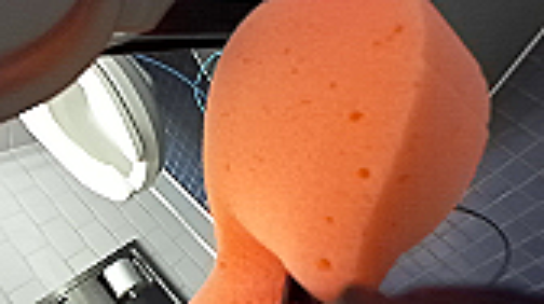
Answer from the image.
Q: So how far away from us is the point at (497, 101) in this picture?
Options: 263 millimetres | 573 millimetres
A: 573 millimetres
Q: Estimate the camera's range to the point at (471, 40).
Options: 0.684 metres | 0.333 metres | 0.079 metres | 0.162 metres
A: 0.333 metres
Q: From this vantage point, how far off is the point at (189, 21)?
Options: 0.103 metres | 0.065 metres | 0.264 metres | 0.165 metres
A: 0.165 metres
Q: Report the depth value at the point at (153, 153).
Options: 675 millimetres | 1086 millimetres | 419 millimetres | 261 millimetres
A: 675 millimetres
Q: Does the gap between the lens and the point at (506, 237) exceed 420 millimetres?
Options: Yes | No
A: Yes
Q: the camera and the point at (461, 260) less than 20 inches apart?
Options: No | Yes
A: No
